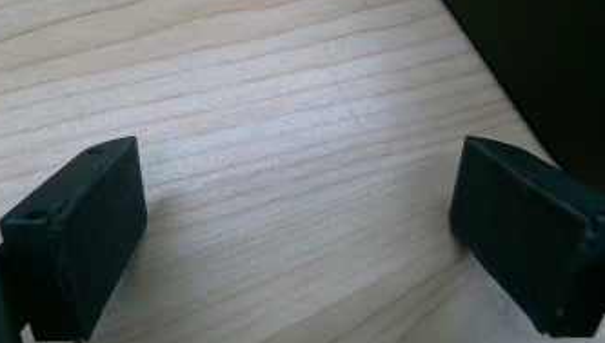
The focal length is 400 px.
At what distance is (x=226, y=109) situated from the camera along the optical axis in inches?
4.47

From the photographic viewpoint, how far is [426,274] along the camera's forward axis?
0.324 ft

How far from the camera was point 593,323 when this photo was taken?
0.070m

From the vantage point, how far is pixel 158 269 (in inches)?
3.68

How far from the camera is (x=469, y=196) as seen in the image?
0.089 metres

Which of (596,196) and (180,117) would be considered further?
(180,117)

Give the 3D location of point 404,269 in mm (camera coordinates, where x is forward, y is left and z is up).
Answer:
(99, -25, -24)

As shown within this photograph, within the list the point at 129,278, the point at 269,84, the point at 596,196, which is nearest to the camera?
the point at 596,196

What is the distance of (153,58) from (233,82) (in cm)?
2.7

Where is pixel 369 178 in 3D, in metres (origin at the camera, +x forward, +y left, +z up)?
(0.108, -0.018, -0.002)

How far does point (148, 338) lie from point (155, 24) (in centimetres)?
9.4

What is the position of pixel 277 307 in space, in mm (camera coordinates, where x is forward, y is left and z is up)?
(92, 6, -32)

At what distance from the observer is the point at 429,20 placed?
0.133 metres

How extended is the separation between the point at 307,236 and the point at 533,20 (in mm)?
80

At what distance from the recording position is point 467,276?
9.9cm

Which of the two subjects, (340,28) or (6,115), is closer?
(6,115)

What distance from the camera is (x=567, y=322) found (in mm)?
70

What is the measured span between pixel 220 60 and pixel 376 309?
83mm

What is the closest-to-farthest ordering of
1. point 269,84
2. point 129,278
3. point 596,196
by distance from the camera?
point 596,196
point 129,278
point 269,84

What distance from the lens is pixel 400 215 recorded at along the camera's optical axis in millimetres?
105

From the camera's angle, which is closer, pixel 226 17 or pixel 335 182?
pixel 335 182

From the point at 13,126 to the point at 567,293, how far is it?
0.444 feet

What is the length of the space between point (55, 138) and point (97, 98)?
0.64 inches
